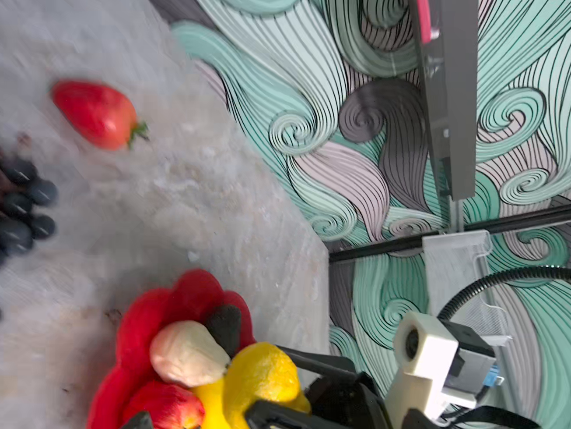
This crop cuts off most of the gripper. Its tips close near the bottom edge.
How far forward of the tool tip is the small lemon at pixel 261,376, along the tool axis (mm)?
64 mm
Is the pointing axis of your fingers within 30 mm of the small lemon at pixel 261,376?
no
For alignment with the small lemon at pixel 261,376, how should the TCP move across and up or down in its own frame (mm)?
left by 10 mm and down by 54 mm
